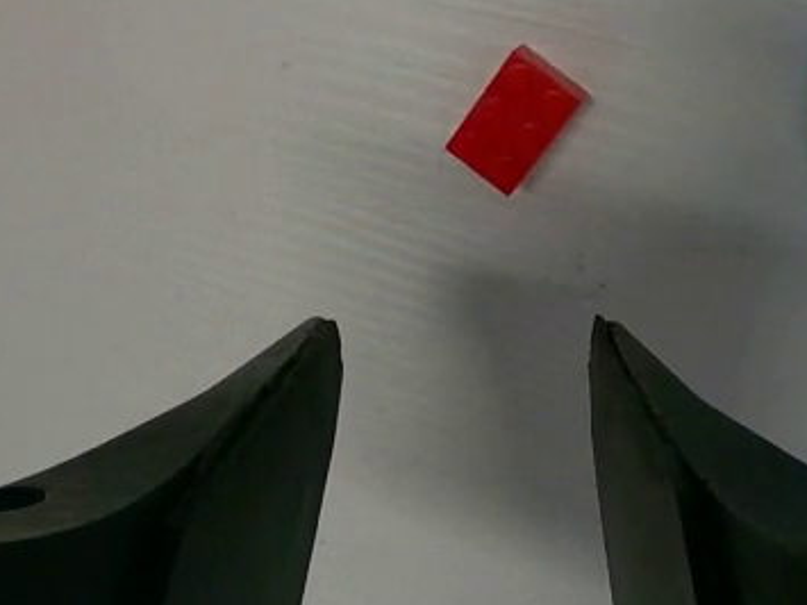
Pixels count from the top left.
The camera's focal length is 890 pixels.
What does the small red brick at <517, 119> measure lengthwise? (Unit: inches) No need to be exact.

I'd say 1 inch.

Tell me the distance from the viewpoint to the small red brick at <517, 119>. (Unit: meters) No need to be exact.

Somewhere near 0.17 meters.

